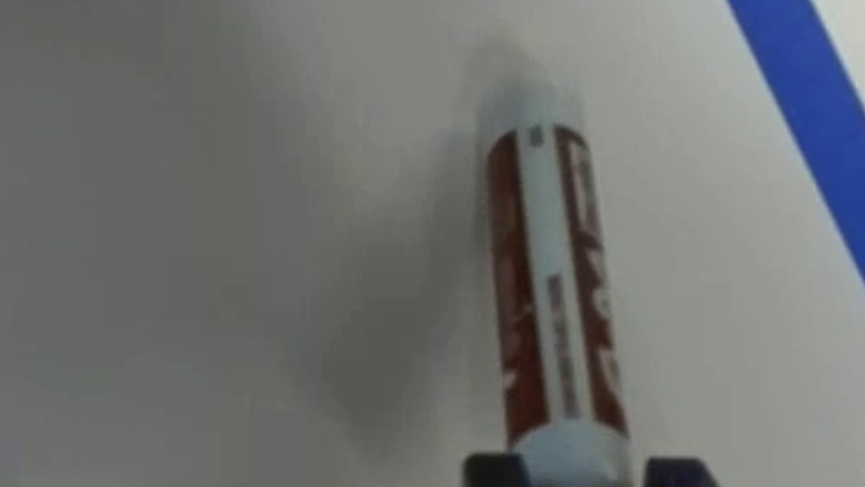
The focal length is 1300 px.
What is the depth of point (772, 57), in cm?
27.2
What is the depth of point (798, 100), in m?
0.27
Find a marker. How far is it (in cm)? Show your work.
Position in the image: (551, 270)
Opposite edges: (505, 397), (619, 382)
Size in pixels = sqrt((619 - 505)^2 + (397 - 382)^2) = 115 px
Actual size ≈ 1.6 cm
Distance from the camera = focal length * actual size / size in pixels = 1300 * 1.6 / 115 = 18.1 cm
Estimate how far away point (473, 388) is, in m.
0.23
